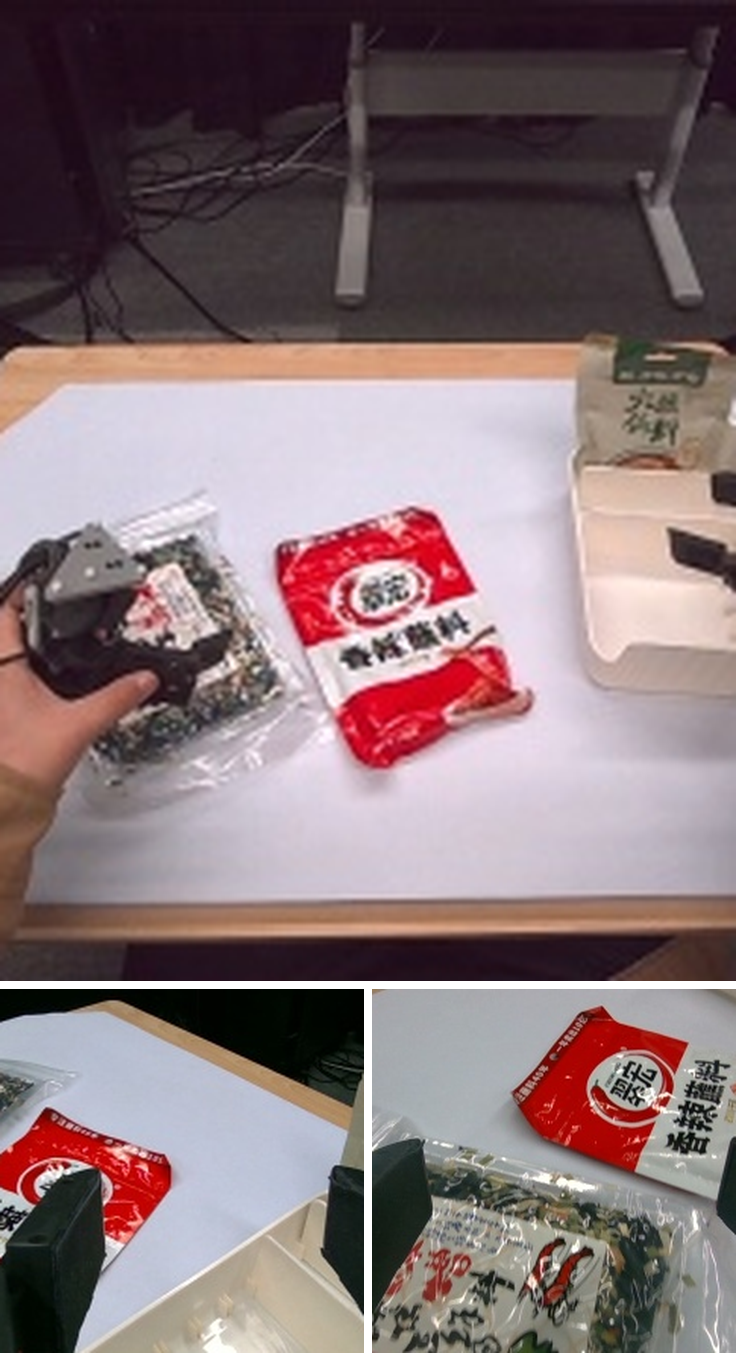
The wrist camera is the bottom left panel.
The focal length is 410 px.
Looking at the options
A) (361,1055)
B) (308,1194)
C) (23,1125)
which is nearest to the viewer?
(308,1194)

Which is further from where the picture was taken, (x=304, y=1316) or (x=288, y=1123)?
(x=288, y=1123)

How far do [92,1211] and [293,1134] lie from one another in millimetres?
358

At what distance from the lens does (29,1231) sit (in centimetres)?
7.1

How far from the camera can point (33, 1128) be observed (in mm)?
402

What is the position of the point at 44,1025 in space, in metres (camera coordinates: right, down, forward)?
(-0.206, -0.217, 0.604)

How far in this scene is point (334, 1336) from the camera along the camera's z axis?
221 mm

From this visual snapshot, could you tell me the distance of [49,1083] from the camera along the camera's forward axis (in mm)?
465

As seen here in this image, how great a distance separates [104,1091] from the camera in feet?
1.546

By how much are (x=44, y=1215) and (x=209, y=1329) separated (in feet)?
0.670

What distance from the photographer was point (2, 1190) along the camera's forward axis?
34.2cm

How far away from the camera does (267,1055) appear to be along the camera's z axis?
1.693 metres

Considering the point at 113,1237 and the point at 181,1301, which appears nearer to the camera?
the point at 181,1301

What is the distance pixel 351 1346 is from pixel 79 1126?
30.3 centimetres

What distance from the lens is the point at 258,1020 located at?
161.4cm

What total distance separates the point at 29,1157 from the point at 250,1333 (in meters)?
0.248

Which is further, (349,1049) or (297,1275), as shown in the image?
(349,1049)

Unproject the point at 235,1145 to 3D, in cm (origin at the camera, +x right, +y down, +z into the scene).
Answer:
(5.2, -2.5, 40.3)

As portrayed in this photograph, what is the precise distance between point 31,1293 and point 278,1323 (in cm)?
22.3

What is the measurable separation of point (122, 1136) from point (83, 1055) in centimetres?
18.7

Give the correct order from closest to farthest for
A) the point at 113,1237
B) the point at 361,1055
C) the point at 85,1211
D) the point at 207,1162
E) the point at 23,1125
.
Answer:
the point at 85,1211 < the point at 113,1237 < the point at 207,1162 < the point at 23,1125 < the point at 361,1055

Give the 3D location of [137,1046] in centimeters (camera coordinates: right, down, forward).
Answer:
(-6.1, -17.2, 55.8)

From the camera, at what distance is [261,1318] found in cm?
26.2
